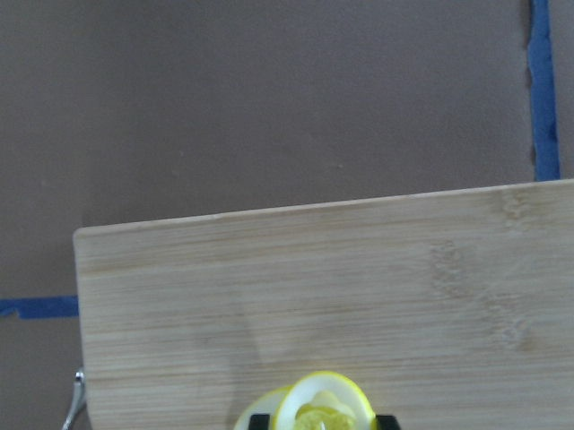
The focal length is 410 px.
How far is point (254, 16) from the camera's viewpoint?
0.620 feet

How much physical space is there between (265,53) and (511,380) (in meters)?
0.174

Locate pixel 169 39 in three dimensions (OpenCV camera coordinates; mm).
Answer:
(-55, -81, 193)

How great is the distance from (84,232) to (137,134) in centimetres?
5.1

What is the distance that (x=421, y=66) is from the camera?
18.2 cm

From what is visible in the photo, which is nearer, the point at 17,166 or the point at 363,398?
the point at 363,398

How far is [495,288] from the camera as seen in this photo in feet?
0.547

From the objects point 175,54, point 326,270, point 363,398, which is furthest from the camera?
point 175,54

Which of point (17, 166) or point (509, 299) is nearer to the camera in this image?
point (509, 299)

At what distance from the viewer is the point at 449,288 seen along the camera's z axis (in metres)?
0.168

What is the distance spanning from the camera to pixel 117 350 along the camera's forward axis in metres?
0.181

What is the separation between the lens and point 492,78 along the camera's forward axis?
179 millimetres

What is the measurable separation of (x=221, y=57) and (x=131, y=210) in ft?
0.272

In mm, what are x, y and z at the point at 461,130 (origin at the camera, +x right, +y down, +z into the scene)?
(75, -36, 181)

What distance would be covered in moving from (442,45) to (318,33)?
0.054 m

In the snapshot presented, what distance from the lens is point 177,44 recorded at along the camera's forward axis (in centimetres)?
19.3

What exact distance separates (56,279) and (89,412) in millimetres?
63

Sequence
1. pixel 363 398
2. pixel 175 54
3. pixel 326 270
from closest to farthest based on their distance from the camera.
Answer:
pixel 363 398, pixel 326 270, pixel 175 54

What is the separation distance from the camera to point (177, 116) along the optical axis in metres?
0.193

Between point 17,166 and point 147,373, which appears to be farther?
point 17,166

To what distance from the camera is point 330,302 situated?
0.172 meters

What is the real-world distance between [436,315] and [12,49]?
232 mm

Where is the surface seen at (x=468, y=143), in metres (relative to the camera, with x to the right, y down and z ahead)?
(0.079, -0.030, 0.181)
